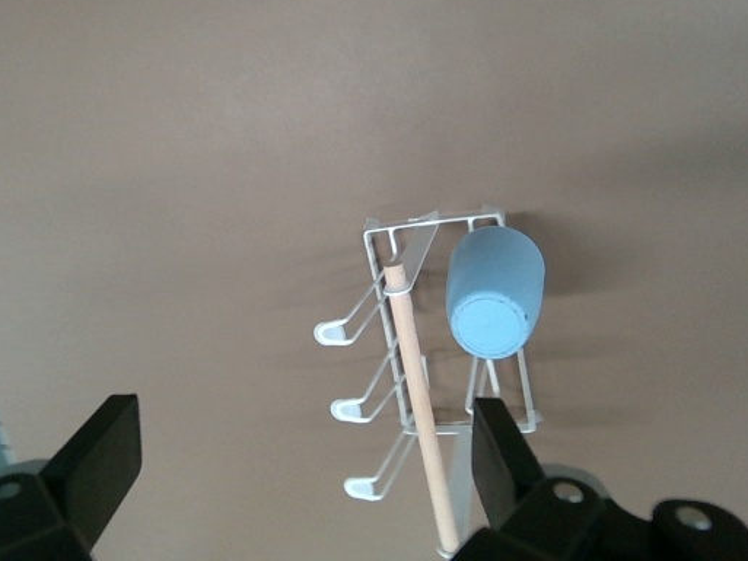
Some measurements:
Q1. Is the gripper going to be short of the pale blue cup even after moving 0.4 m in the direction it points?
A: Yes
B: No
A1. B

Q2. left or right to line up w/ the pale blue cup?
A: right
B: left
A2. A

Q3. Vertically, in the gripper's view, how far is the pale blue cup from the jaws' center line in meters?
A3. Up: 0.007 m.

